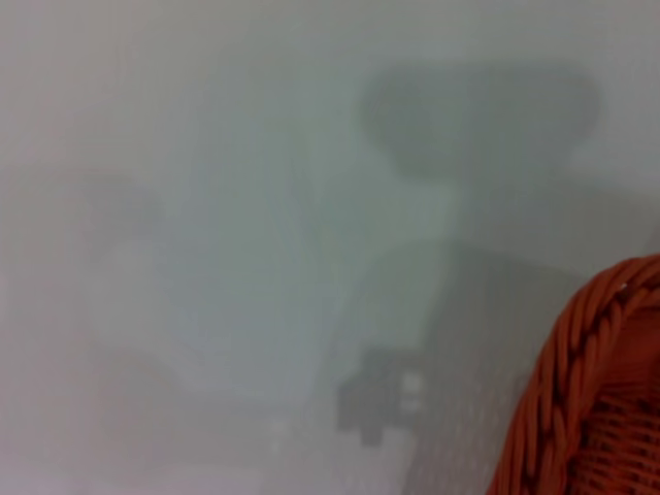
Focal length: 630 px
- the spot at (276, 120) camera distance: 30.2 cm
- estimated depth of the spot at (545, 396): 18.3 cm
- the spot at (388, 403) range from camera: 26.9 cm
- depth at the spot at (129, 223): 30.5 cm
- the spot at (482, 53) distance from viewpoint: 29.1 cm
- est. distance the spot at (388, 403) to the spot at (276, 120): 14.2 cm
